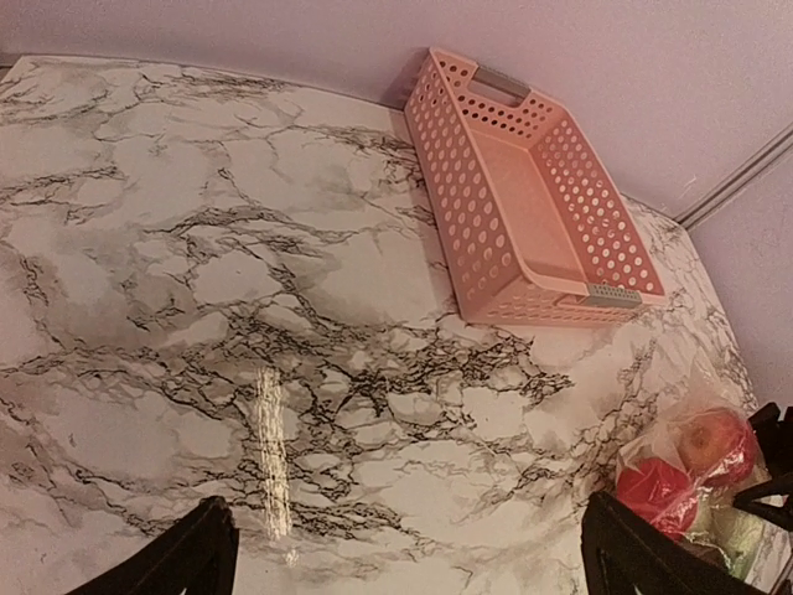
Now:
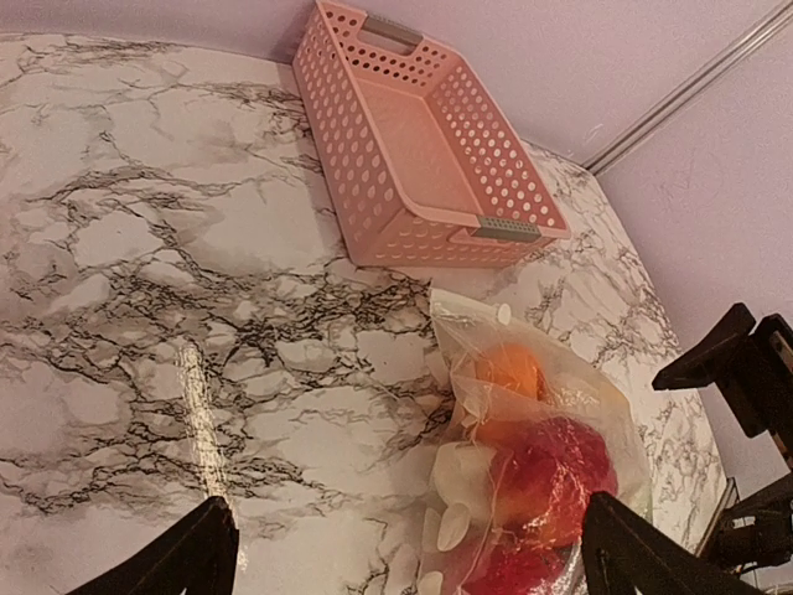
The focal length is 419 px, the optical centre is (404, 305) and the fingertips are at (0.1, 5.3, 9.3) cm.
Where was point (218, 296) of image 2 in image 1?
[334, 345]
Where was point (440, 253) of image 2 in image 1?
[546, 315]
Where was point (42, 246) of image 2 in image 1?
[161, 278]
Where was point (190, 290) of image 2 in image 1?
[307, 336]
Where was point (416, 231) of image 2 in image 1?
[529, 295]
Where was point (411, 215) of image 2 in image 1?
[527, 281]
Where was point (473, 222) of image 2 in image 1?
[583, 291]
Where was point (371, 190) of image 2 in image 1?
[487, 251]
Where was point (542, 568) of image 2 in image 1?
out of view
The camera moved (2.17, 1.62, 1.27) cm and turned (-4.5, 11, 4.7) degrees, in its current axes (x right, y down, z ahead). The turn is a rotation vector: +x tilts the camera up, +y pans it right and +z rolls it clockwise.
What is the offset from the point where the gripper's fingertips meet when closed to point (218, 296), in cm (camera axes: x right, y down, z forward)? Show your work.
In image 1: (334, 345)
Lens distortion: too large to triangulate
Estimated depth ≈ 24.3 cm
Right of the camera ≈ -11.5 cm
Down from the camera ≈ -0.5 cm
From the fingertips = (right, down, depth) - fingertips = (-11.5, -0.5, 24.3) - (0.1, 5.3, 9.3) = (-11.6, -5.8, 15.0) cm
Between the fingers? no
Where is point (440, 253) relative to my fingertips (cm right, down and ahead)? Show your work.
In image 1: (546, 315)
Lens distortion: small
With the camera's turn undone = (546, 315) rotated by (4.5, -11, -4.7) degrees = (460, 274)
Parallax in y = 274 - 253 = 21 px
Pixels from centre = 274 - 305 = -31 px
Depth = (focal length × move down - pixels from centre × move ahead) / parallax = (419 × 1.62 - (-31) × 1.27) / 21 = (678.78 - (-39.37)) / 21 = 718.15 / 21 = 34.2 cm
Right of the camera = (x - centre x) × depth / focal length = (440 - 404) × 34.2 / 419 = 2.9 cm
Down from the camera = (y - centre y) × depth / focal length = (253 - 305) × 34.2 / 419 = -4.2 cm
From the fingertips = (right, down, depth) - fingertips = (2.9, -4.2, 34.2) - (0.1, 5.3, 9.3) = (2.8, -9.5, 24.9) cm
Between the fingers? no
